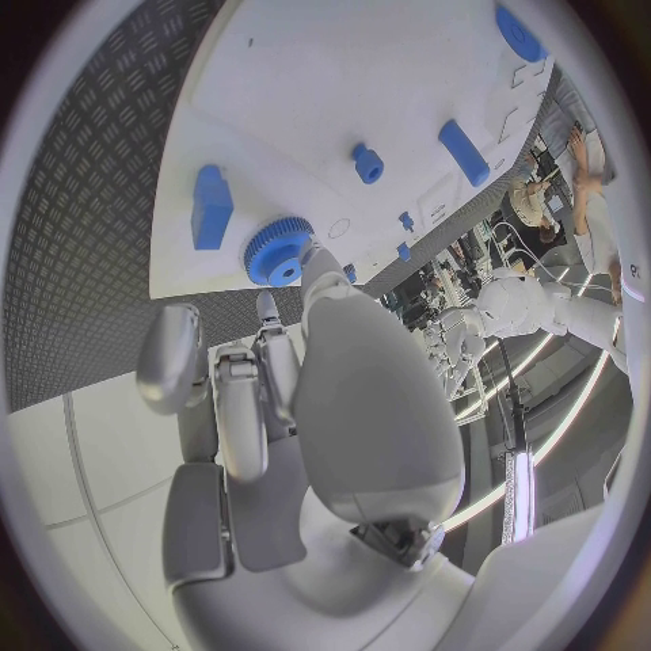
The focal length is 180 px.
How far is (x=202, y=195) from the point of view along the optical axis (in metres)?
0.056

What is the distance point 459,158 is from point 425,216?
0.154 m

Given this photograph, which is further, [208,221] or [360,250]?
[360,250]

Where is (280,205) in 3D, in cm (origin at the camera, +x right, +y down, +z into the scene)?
(-2.5, -6.2, 10.7)

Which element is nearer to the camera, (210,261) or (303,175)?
(303,175)

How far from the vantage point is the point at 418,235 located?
0.985 ft

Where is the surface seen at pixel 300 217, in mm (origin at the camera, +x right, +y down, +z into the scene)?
(-13, -64, 126)

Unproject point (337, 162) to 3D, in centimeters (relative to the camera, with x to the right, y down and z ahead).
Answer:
(1.1, -8.0, 9.4)

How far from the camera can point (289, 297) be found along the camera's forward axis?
268 mm

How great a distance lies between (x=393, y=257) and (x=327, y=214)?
0.824 ft

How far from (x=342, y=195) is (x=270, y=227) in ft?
0.191

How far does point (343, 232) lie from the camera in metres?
0.179

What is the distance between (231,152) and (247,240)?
2.38 inches

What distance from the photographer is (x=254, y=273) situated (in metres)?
0.130

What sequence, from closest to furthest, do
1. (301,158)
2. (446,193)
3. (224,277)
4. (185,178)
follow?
1. (185,178)
2. (301,158)
3. (224,277)
4. (446,193)

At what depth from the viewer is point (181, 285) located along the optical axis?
0.386ft

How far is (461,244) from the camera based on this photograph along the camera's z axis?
2.137 feet

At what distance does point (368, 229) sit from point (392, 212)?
0.034 meters

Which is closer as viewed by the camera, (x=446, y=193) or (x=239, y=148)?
(x=239, y=148)

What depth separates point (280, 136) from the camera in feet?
0.219

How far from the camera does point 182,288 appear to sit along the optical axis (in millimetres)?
121

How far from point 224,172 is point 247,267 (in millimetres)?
62

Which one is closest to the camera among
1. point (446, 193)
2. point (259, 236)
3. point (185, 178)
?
point (185, 178)
